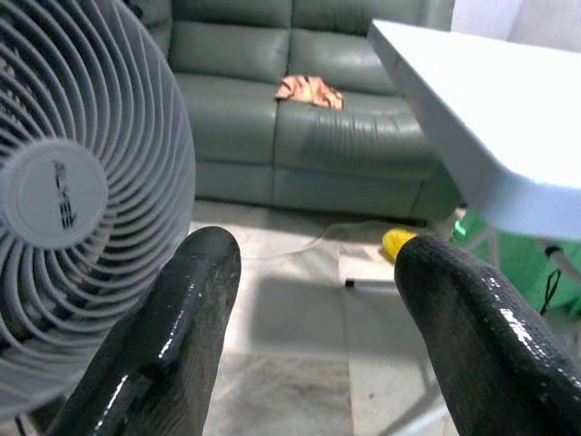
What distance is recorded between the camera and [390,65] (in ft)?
2.016

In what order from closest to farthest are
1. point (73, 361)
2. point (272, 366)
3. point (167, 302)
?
point (167, 302) → point (73, 361) → point (272, 366)

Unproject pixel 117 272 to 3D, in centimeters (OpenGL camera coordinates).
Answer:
(-12.4, -4.2, -26.3)

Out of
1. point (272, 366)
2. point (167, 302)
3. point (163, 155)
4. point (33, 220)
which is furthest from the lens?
point (272, 366)

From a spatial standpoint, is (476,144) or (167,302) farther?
(476,144)

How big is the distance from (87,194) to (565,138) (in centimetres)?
37.4

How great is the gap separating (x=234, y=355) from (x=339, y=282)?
15.96 inches

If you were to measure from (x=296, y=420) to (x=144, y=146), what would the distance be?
76.9cm

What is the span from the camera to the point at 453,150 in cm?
32.5

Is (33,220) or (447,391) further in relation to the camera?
(33,220)

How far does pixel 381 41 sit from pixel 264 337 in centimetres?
74.4

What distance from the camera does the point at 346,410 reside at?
0.856 meters

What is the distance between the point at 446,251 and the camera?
3.31 inches

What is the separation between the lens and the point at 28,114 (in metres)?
0.194

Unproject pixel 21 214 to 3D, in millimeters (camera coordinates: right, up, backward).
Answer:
(-139, -1, -190)

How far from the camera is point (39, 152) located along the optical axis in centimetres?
19.4

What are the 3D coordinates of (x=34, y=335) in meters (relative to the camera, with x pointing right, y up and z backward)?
(-0.154, -0.073, -0.221)

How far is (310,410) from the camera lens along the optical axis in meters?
0.847

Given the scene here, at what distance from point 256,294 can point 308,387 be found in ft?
0.994

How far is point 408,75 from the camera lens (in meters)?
0.512

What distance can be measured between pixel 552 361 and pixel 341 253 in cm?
122.9

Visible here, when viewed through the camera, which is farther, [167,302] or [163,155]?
[163,155]

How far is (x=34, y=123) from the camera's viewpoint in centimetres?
19.5
